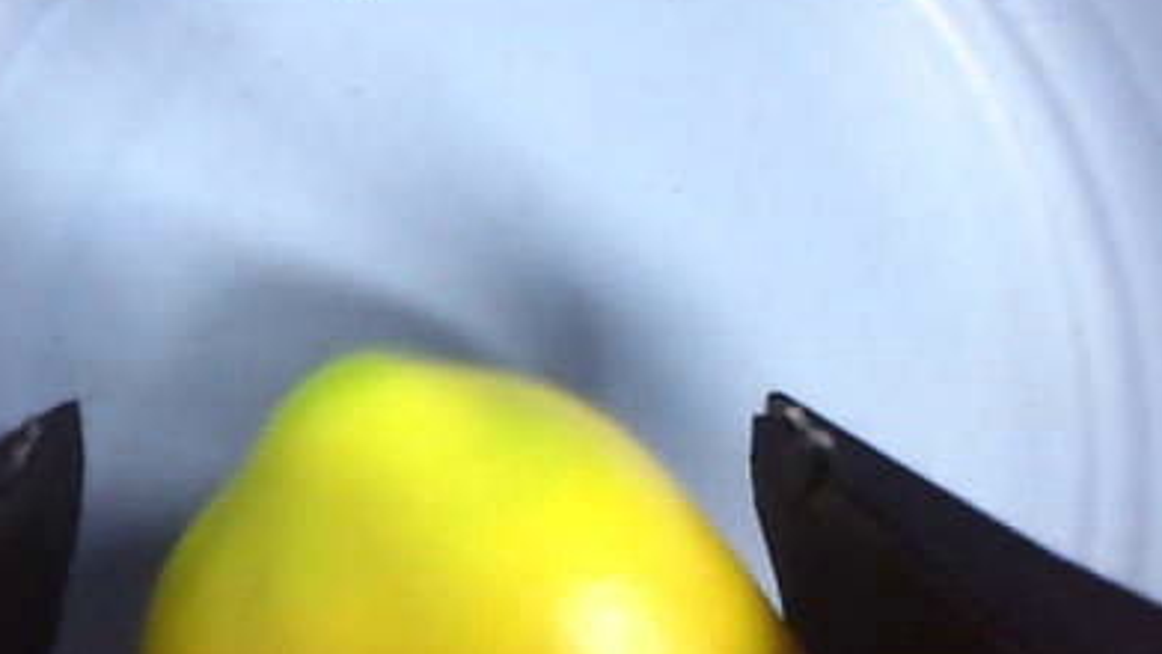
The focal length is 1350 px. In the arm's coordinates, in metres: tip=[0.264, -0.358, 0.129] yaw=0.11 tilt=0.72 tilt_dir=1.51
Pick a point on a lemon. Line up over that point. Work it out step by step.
Lemon: at (488, 643)
Spot straight below the gripper: (423, 444)
Offset right in the picture ~ 0.000 m
Offset up in the picture ~ -0.019 m
Picture right, in the arm's axes = (cos(yaw), sin(yaw)) = (cos(0.11), sin(0.11)) = (0.994, 0.110)
Picture up, in the arm's axes = (-sin(yaw), cos(yaw)) = (-0.110, 0.994)
Move = offset right * picture right + offset up * picture up = 0.000 * (0.994, 0.110) + (-0.019) * (-0.110, 0.994) = (0.002, -0.019) m
New position = tip + move = (0.264, -0.358) + (0.002, -0.019) = (0.266, -0.377) m
Length of the move = sqrt(0.002**2 + (-0.019)**2) = 0.019 m
Lined up to begin with (within 0.02 m)? 0.019 < 0.02, so yes
